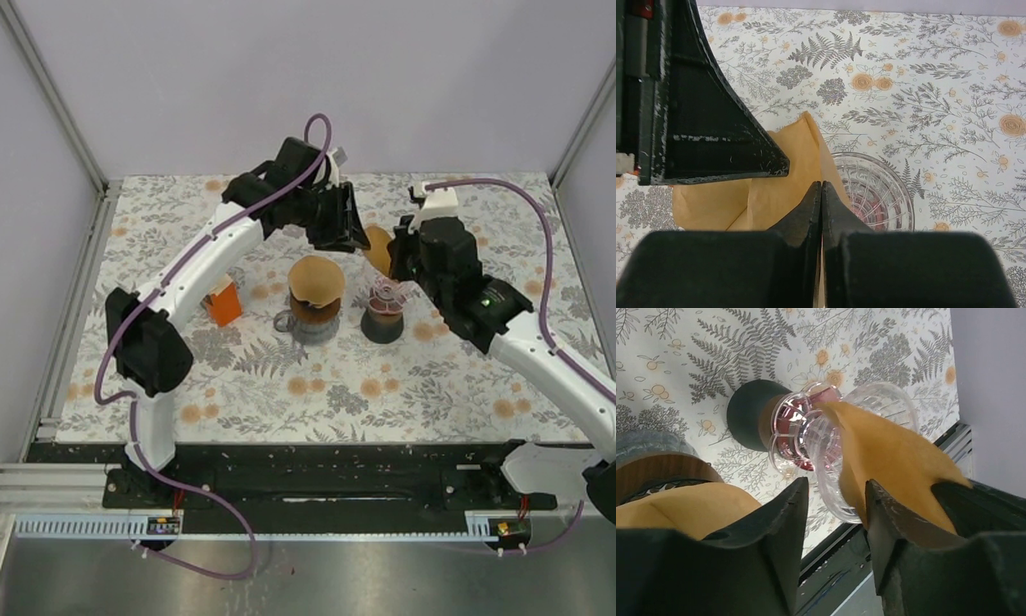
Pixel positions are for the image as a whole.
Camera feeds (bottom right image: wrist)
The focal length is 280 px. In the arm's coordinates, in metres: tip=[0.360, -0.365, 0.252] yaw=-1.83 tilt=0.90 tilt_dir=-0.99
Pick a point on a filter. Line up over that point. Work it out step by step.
Filter: pixel (889, 449)
Spot straight below the gripper: (705, 422)
Error right in the image ≈ 0.025 m
Error up in the image ≈ 0.017 m (measured parallel to the ground, though from here the point appears below the landing spot)
Image right, in the arm's axes = (cos(yaw), sin(yaw)) = (cos(-1.83), sin(-1.83)) = (-0.256, -0.967)
Image up, in the arm's axes = (-sin(yaw), cos(yaw)) = (0.967, -0.256)
Move = error right · image right + error up · image up = 0.025 · (-0.256, -0.967) + 0.017 · (0.967, -0.256) = (0.010, -0.029) m
Goal = tip + move = (0.360, -0.365) + (0.010, -0.029) = (0.370, -0.394) m
Length of the move = √(0.010² + (-0.029)²) = 0.031 m
Lined up already (within 0.02 m)? 0.031 ≥ 0.02, so no
